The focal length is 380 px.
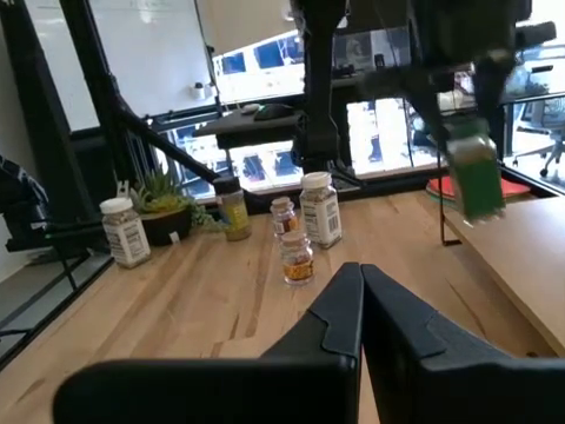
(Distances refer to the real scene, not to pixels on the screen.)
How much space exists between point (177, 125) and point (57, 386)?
0.55 metres

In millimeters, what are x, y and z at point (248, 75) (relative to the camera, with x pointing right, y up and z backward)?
(-74, 311, -890)

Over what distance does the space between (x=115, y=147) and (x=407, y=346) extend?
0.77m

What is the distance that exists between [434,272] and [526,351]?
154 millimetres

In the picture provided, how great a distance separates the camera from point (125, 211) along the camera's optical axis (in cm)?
61.8

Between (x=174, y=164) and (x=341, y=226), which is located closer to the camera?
(x=341, y=226)

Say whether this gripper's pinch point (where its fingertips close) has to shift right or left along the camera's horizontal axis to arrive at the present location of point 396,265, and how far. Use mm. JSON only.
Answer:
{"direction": "right", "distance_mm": 124}

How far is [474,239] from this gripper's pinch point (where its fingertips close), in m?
0.36

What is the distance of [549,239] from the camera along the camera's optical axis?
0.38 m

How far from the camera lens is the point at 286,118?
0.68 m

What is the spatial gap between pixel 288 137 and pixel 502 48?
1.399 ft

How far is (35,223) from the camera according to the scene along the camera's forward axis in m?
0.86

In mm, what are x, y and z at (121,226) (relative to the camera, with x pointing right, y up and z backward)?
(-244, -23, -615)

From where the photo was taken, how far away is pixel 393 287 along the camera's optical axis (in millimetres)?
85

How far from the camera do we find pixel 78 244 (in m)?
0.85

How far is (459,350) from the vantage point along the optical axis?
2.25 inches

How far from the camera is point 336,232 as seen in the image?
1.871ft

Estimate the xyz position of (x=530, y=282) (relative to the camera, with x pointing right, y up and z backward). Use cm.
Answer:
(22.3, -6.3, -32.0)

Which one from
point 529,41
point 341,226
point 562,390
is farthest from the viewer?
point 341,226

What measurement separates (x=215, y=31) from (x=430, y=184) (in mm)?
584

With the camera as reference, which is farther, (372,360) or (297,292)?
(297,292)

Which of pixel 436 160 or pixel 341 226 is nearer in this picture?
pixel 341 226

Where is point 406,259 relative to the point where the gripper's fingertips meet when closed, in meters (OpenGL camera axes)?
(0.142, -0.044, -0.384)

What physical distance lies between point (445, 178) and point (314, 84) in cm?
31.1

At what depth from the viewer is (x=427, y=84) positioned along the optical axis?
33.3 cm

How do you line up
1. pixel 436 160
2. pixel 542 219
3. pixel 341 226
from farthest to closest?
pixel 436 160 → pixel 341 226 → pixel 542 219

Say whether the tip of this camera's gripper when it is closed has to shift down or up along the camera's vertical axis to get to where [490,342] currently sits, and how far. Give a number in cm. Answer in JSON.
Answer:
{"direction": "down", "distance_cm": 9.7}
